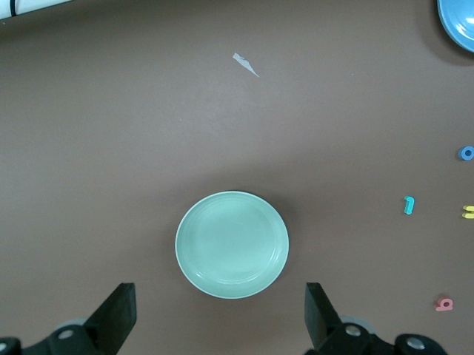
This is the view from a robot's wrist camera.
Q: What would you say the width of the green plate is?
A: I'd estimate 19.7 centimeters.
